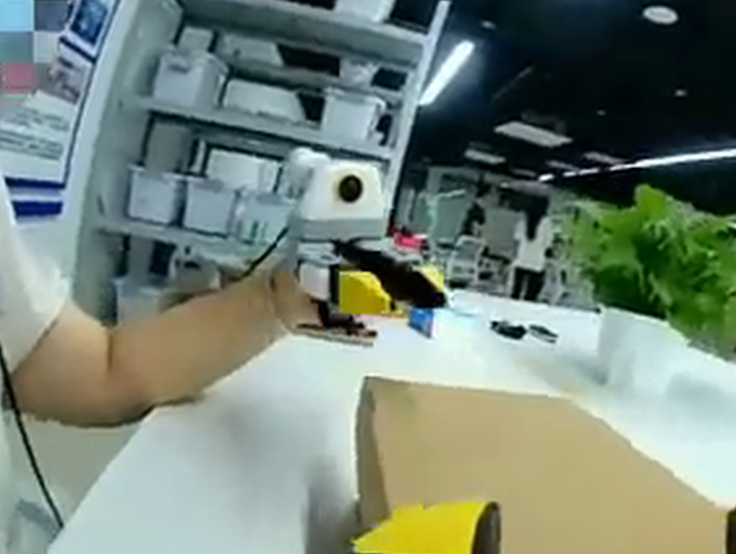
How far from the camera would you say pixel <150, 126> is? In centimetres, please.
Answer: Roughly 279 cm.
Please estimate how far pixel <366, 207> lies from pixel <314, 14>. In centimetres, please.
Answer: Roughly 234 cm in a straight line.
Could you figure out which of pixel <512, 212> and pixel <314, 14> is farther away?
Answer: Pixel <512, 212> is more distant.
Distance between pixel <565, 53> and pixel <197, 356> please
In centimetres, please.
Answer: It comes to 420 cm.
